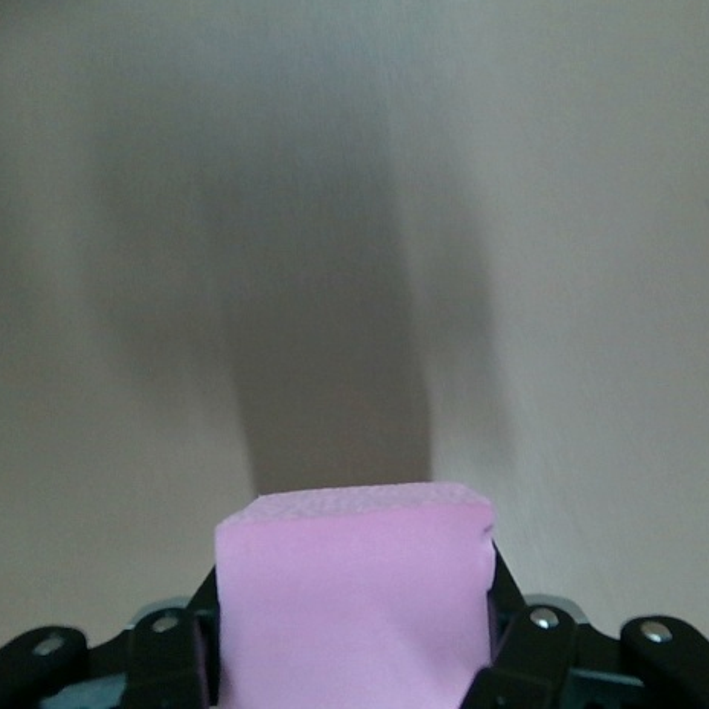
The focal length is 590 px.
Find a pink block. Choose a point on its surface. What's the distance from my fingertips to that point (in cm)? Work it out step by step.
Where the fingertips would meet: at (365, 560), depth ≈ 16.4 cm
Pink block: at (350, 587), depth ≈ 12.1 cm
Forward = object depth − fingertip depth = 12.1 − 16.4 = -4.3 cm
Right of the fingertips ≈ 0.0 cm
Down from the fingertips ≈ -1.0 cm
Total distance = √(forward² + right² + down²) = √((-4.3)² + 0.0² + (-1.0)²) = 4.4 cm
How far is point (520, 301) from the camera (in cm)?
21.9
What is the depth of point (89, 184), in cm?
21.3
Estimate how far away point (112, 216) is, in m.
0.214
